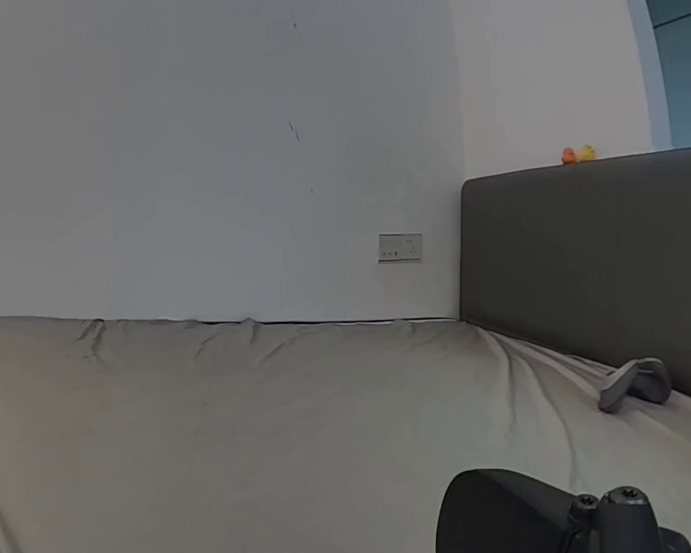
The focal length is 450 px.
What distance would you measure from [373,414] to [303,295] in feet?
2.514

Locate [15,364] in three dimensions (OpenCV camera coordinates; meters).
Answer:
(-0.724, 0.218, 0.811)

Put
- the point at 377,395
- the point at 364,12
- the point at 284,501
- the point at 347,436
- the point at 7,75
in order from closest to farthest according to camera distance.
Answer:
the point at 284,501 → the point at 347,436 → the point at 377,395 → the point at 7,75 → the point at 364,12

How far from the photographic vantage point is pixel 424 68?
1.596m

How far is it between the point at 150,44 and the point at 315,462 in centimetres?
133.5

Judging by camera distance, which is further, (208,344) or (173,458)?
(208,344)

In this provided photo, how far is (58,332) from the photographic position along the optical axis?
1.095 metres

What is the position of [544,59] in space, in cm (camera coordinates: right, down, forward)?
(64.9, -61.8, 122.2)

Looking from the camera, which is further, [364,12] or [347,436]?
[364,12]

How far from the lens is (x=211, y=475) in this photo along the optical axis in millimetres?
549

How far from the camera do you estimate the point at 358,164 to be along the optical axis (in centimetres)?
153.9

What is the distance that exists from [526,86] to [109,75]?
4.408 ft

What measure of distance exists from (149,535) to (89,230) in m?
1.126

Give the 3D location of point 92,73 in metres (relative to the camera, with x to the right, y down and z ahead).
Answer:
(-0.779, -0.670, 1.190)

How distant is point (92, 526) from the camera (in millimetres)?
390

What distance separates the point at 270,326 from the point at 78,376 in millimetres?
682

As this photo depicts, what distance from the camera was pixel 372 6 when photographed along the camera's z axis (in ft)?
4.943

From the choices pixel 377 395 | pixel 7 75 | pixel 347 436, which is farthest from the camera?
pixel 7 75

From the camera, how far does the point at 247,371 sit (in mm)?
988

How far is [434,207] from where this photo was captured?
1.655 metres

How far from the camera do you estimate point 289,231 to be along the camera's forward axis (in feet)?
4.854

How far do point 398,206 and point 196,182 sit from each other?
70.3 centimetres

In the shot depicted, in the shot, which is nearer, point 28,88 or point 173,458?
point 173,458
